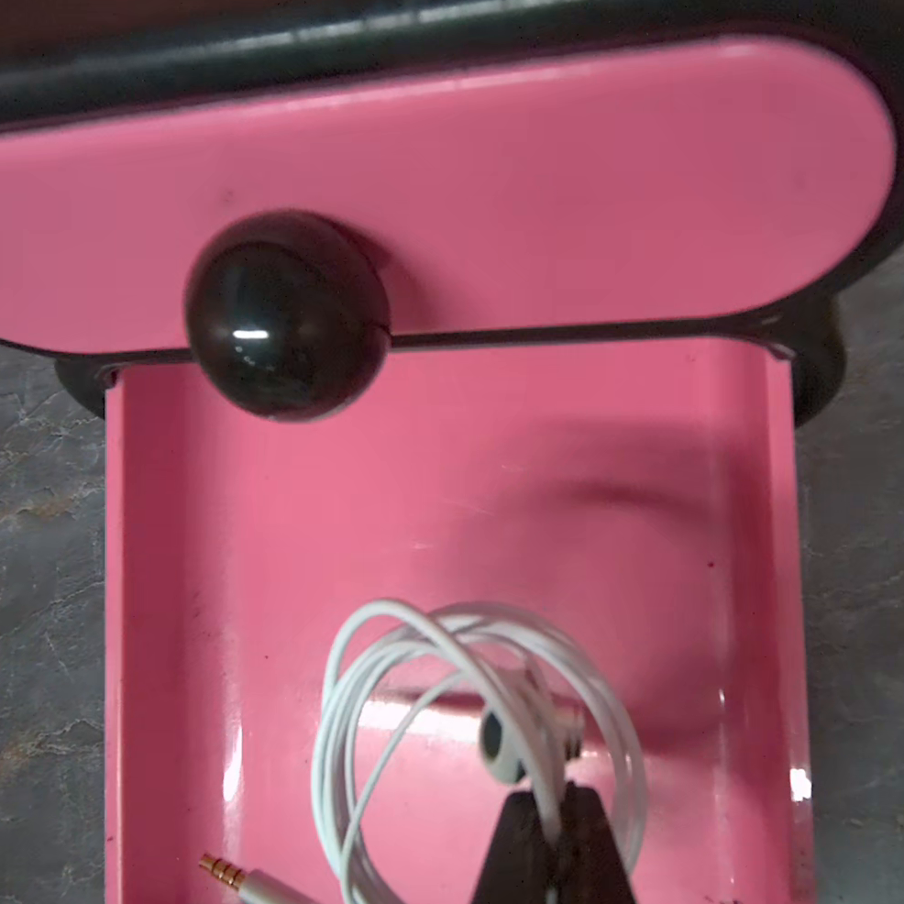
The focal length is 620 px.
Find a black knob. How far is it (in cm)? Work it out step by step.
Position in the image: (284, 313)
Opposite edges: (211, 379), (363, 255)
Apparent size = sqrt((363 - 211)**2 + (379 - 255)**2) = 196 px
Actual size ~ 2.9 cm
Distance = focal length * actual size / apparent size = 620 * 2.9 / 196 = 9.2 cm
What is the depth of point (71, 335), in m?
0.13
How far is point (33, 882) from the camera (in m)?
0.23
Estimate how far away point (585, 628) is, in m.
0.17
